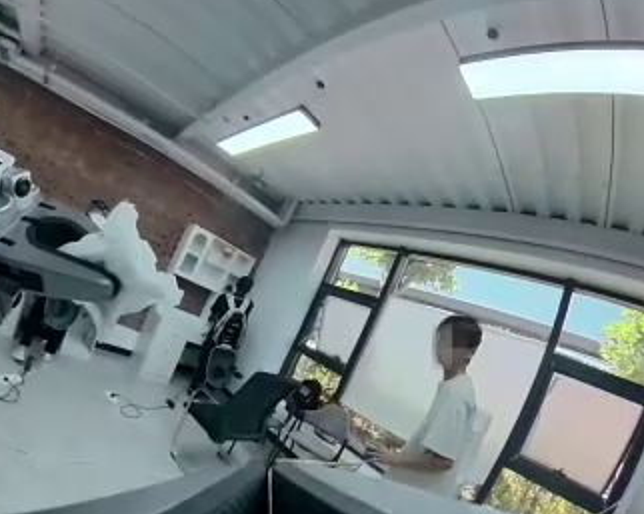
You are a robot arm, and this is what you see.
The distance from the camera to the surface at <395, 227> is 149 in.
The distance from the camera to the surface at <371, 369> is 138 in.
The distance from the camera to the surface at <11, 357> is 75 in.
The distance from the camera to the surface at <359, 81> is 87 in.
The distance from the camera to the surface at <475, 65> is 51 in.
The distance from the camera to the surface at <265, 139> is 107 in.
